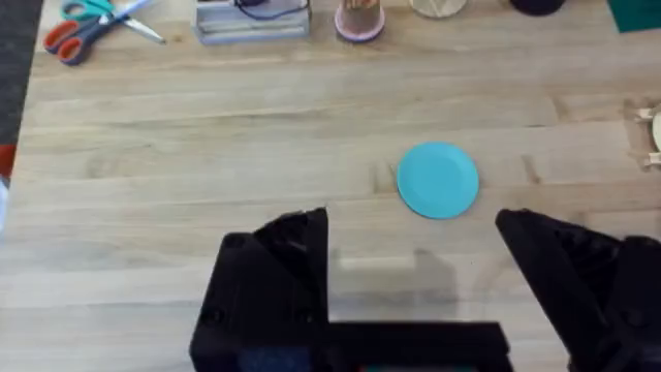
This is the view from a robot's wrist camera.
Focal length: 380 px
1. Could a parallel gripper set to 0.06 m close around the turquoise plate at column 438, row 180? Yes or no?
no
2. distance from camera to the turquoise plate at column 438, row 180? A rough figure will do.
approx. 54 cm
